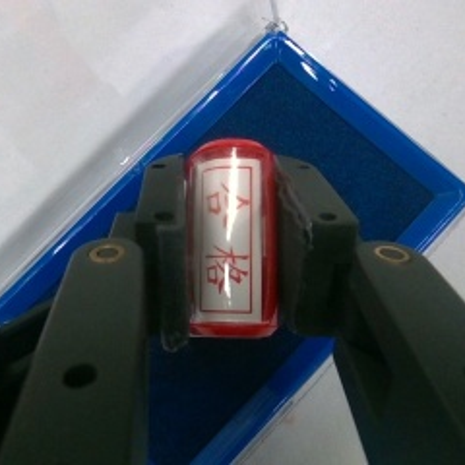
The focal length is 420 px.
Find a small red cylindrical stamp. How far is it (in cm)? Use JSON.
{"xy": [229, 167], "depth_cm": 10.3}
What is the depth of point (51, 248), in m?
0.128
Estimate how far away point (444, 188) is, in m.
0.127
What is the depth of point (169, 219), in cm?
8.7
